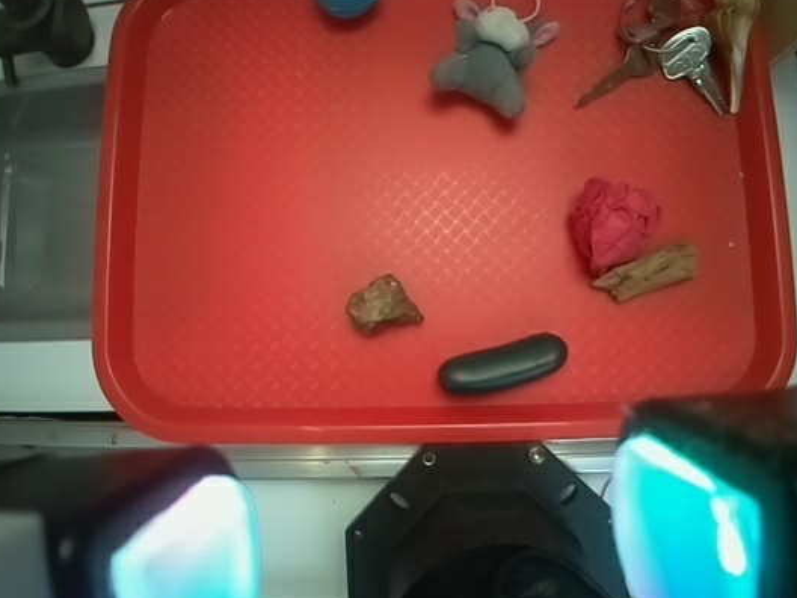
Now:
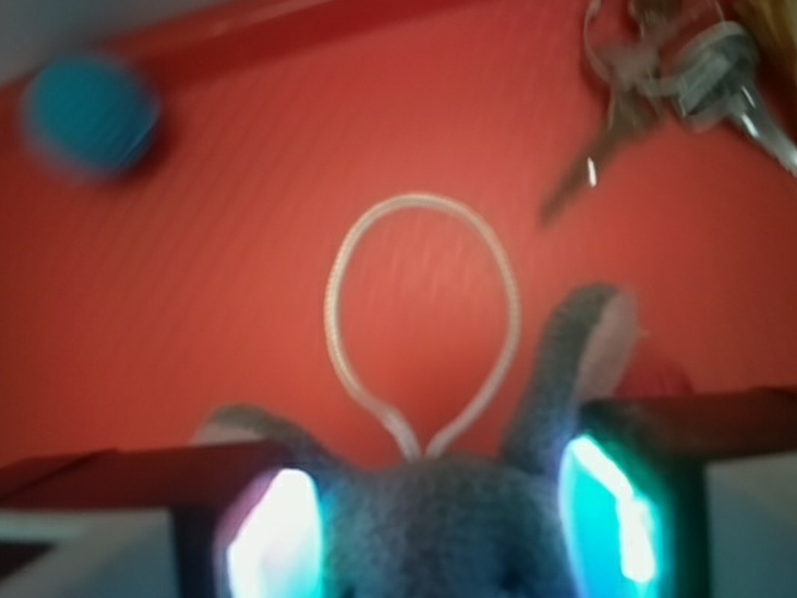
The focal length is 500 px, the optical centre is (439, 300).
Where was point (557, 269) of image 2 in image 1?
[578, 134]
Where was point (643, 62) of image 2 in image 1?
[650, 36]
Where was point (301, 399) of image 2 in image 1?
[419, 169]
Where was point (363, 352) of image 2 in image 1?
[460, 152]
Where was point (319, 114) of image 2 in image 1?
[466, 19]
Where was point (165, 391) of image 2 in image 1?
[339, 147]
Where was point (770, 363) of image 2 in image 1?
[686, 215]
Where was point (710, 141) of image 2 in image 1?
[676, 85]
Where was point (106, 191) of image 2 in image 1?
[331, 29]
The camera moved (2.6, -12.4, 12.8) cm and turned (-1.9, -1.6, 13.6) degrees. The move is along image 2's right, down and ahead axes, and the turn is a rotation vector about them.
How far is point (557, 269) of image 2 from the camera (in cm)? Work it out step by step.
In image 1: (578, 134)
Lens distortion: small
Corrected for the turn = (578, 134) rotated by (1.9, 1.6, -13.6) degrees = (549, 84)
Parallax in y = 84 − 269 = -185 px
Pixels from centre = 84 − 300 = -216 px
Depth = (focal length × move down − pixels from centre × move ahead) / parallax = (500 × (-12.4) − (-216) × 12.8) / (-185) = (-6200 − (-2764.8)) / (-185) = -3435.2 / (-185) = 18.6 cm
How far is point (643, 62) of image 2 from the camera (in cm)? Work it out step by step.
In image 1: (650, 36)
Lens distortion: too large to triangulate
Depth by eye ≈ 17.0 cm
